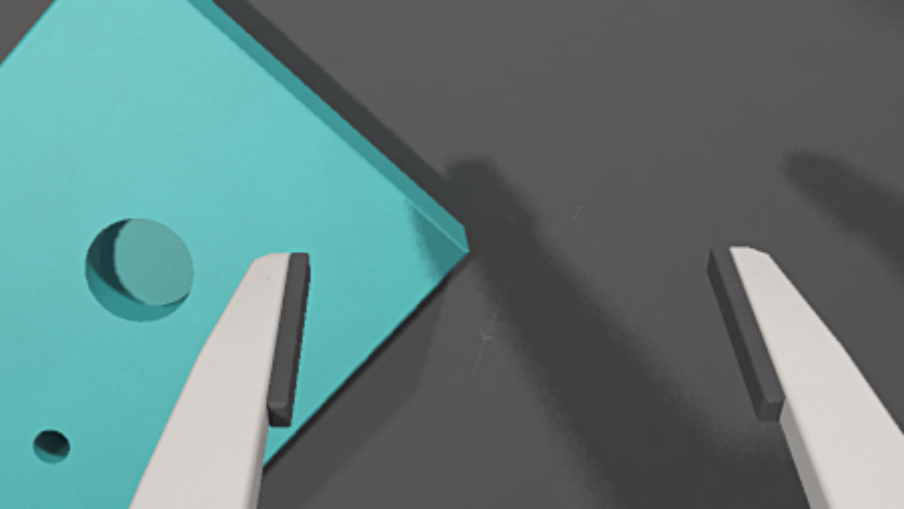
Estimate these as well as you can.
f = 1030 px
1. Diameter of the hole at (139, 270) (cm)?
About 2 centimetres
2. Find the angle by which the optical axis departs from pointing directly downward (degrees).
About 16 degrees
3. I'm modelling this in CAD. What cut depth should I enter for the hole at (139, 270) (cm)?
About 1 centimetre
